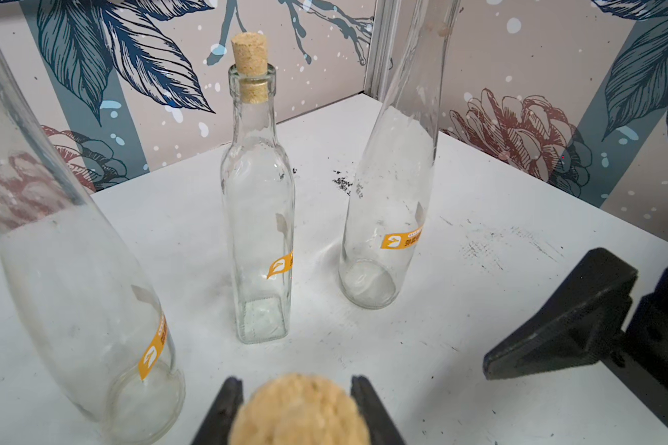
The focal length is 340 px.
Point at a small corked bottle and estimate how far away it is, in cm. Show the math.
Location: (258, 175)
Edge pixels: (222, 190), (294, 183)
Size in pixels = √((294 - 222)² + (190 - 183)²) = 72 px
Physical size ≈ 5.2 cm
Depth = focal length × physical size / size in pixels = 340 × 5.2 / 72 = 24.6 cm
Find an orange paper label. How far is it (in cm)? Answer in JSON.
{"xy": [281, 266], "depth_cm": 28.5}
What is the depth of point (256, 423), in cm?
7.2
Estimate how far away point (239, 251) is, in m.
0.267
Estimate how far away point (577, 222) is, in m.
0.507
